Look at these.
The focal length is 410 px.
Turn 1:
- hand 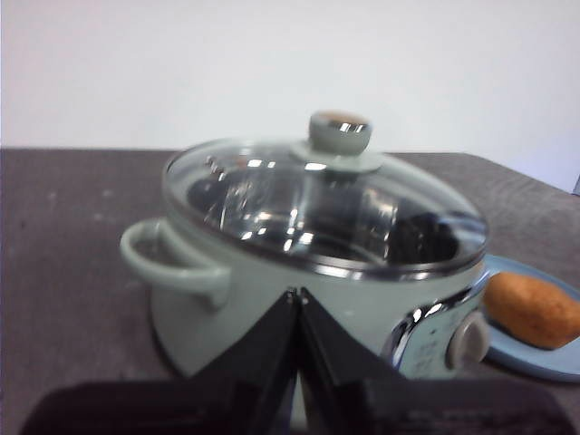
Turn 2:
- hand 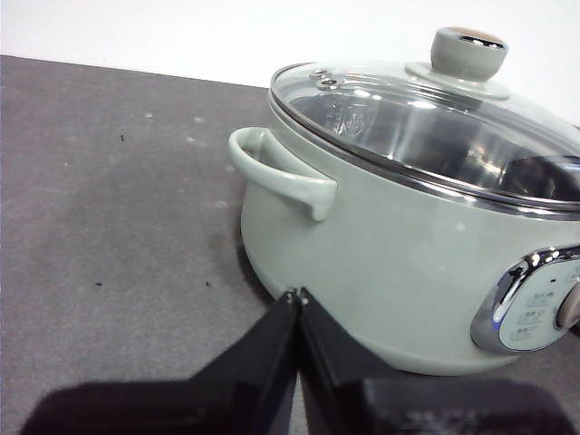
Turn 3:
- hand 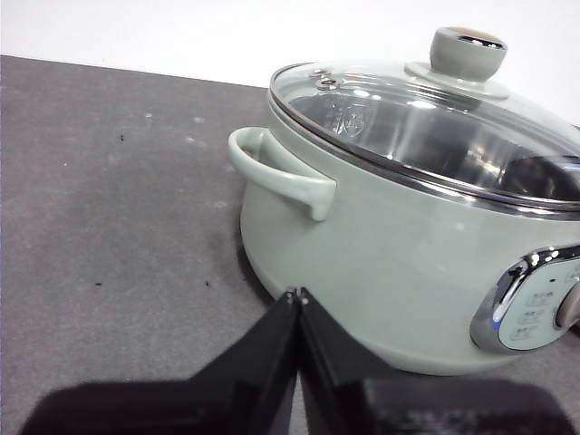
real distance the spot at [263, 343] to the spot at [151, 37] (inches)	28.4
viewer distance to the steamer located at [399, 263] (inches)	8.3
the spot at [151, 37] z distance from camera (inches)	27.2
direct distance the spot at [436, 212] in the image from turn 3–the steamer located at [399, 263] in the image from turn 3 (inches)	1.3
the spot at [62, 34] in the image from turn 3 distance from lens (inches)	25.8
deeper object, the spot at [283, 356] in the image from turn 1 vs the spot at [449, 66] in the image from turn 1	spot at [449, 66] in the image from turn 1
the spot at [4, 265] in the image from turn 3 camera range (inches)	11.1
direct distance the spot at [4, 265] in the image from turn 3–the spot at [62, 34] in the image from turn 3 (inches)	20.5
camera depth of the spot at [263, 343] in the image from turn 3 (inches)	3.7
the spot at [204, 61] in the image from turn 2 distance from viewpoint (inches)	28.9
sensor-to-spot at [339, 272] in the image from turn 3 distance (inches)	9.0
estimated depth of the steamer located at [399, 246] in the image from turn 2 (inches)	8.1
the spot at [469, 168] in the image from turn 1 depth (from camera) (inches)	40.4
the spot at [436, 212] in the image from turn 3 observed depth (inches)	7.6
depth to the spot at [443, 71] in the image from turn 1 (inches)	39.6
